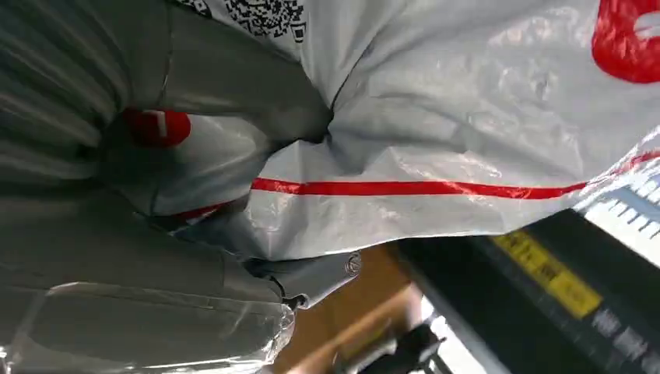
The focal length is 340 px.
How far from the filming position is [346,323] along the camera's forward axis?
0.379 meters

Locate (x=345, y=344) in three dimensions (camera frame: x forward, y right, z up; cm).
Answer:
(40.1, 1.8, -18.5)

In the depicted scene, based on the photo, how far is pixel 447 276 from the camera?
0.253m

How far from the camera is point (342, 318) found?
38.2cm

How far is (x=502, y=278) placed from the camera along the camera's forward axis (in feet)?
0.803

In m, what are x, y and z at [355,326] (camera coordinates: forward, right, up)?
(0.382, 0.028, -0.155)

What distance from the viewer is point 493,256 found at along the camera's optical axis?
253 mm

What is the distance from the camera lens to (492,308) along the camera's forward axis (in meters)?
0.235

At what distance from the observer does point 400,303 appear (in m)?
0.407

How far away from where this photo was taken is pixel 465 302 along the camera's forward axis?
9.46 inches

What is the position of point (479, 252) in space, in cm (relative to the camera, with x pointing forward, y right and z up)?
(25.8, 11.4, -4.9)

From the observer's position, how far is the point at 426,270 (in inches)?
10.15
